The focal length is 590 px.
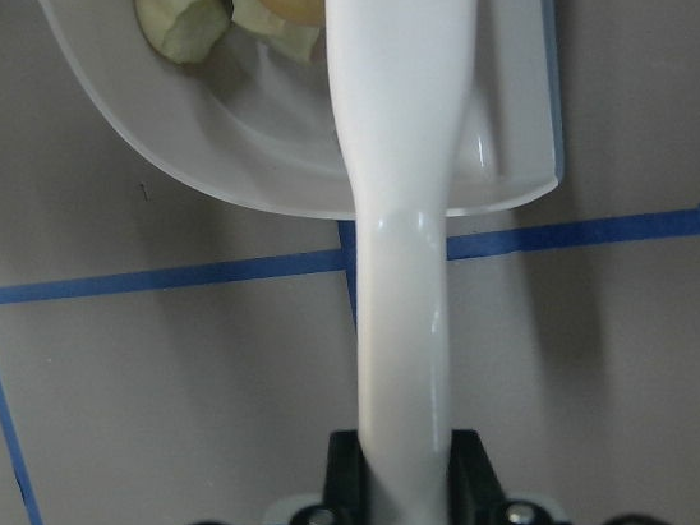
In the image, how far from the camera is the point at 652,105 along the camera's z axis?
0.214 m

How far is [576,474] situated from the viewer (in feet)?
0.848

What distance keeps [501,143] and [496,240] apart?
40 millimetres

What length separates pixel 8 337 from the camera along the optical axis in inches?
13.65

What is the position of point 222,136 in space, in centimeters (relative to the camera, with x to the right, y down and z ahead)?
(-5.7, -5.7, 26.4)

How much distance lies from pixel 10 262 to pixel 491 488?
0.303 m

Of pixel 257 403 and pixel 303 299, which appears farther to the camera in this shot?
pixel 257 403

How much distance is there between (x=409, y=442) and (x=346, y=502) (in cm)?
3.0

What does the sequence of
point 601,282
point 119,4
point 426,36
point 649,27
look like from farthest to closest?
point 119,4
point 601,282
point 649,27
point 426,36

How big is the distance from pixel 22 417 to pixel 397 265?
1.014 feet

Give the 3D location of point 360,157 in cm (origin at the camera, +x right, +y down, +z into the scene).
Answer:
(0.3, -2.8, 15.5)

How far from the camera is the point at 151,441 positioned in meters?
0.332

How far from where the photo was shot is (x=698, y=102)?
0.684ft

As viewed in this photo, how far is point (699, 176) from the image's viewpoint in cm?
21.4

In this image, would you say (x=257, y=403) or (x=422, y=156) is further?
(x=257, y=403)

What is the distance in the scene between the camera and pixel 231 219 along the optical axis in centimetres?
28.1

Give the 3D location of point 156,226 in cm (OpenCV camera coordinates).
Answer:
(-9.6, -1.8, 29.5)

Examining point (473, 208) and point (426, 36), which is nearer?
point (426, 36)

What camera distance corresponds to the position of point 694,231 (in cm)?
22.0

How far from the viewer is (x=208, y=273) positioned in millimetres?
292

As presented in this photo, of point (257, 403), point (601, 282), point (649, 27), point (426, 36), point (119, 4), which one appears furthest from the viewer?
point (257, 403)

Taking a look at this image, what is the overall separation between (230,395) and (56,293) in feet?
0.371

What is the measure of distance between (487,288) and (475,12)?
0.400 feet
